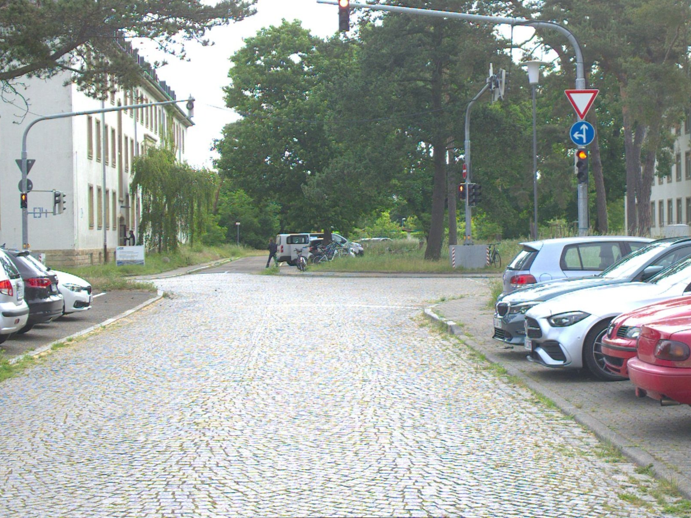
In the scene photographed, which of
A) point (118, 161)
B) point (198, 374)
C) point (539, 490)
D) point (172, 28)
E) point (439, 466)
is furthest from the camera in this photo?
point (118, 161)

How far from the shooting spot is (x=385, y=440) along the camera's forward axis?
11.0m

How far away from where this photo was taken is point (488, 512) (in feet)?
27.3

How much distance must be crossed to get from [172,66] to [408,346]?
1888 centimetres

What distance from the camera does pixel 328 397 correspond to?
1394 centimetres

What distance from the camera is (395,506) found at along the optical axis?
27.7ft

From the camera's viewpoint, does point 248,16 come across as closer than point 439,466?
No

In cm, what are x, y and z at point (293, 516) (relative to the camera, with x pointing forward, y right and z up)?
(820, -29, -141)

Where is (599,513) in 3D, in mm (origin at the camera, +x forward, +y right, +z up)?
(8451, 1450, -1445)

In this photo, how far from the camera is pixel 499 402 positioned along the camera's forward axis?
1396 cm

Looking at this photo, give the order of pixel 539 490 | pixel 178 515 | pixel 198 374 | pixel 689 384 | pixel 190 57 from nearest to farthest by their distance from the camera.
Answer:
pixel 178 515 → pixel 539 490 → pixel 689 384 → pixel 198 374 → pixel 190 57

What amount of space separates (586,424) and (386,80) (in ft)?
169

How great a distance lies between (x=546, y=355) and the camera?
644 inches

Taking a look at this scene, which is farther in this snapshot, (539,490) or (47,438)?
(47,438)

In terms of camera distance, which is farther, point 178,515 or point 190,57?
point 190,57

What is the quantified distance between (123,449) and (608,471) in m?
3.43

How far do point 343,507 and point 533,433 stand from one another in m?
3.68

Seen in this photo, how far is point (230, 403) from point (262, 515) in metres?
5.26

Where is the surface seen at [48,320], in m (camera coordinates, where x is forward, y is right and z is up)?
(22.72, -4.56, -0.93)

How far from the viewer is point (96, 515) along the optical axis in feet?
26.8

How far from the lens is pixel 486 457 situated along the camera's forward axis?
1036cm

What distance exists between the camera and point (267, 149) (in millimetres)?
77633

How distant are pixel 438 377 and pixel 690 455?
5.74 meters
